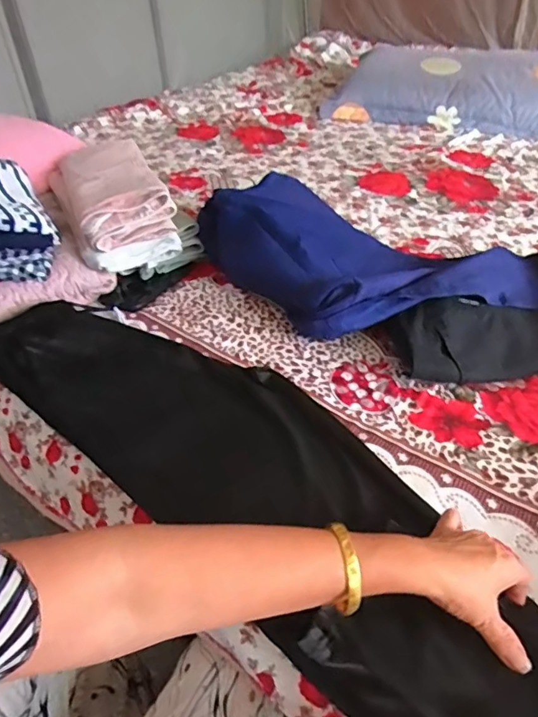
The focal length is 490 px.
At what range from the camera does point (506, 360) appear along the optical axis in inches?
24.35

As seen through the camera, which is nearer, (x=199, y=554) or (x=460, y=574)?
(x=199, y=554)

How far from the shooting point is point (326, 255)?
72.0 centimetres

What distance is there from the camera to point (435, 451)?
1.746 ft

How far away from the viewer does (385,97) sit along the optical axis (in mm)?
1359

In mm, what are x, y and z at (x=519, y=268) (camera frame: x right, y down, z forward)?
(358, -126, 703)

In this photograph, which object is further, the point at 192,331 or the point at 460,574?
the point at 192,331

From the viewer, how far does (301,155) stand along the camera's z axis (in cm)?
119.5

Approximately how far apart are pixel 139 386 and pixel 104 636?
13.33 inches

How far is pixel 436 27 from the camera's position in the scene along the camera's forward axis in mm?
1708

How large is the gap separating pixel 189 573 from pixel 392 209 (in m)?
0.871

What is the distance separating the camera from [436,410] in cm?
57.9

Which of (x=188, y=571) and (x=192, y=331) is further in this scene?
(x=192, y=331)

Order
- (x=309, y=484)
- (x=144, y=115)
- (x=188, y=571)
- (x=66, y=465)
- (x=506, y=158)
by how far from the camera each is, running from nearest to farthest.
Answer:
(x=188, y=571) < (x=309, y=484) < (x=66, y=465) < (x=506, y=158) < (x=144, y=115)

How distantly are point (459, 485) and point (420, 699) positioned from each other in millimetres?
212

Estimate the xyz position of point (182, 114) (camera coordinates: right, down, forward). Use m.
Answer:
(-0.239, -0.671, 1.385)

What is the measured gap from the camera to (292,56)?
1.749 m

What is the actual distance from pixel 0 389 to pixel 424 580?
1.759ft

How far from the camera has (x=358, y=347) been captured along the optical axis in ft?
2.201

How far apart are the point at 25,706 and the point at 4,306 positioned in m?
0.477

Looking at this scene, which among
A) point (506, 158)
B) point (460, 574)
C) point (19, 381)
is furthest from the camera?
point (506, 158)

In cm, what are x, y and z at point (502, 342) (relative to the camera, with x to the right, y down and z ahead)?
(30.4, -1.9, 63.6)

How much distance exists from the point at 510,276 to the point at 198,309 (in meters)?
0.450
